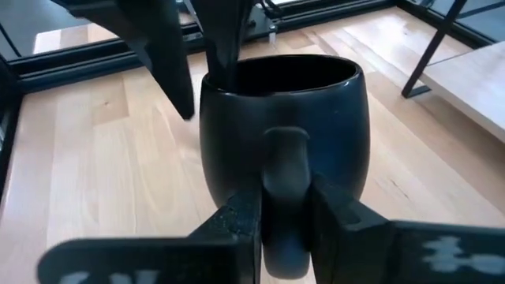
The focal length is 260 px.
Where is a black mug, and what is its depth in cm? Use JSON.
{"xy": [285, 128], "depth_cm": 10.9}
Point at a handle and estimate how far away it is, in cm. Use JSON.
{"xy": [286, 177], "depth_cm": 9.1}
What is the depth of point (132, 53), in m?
0.41
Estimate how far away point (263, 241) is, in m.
0.09
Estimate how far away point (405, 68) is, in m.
0.41
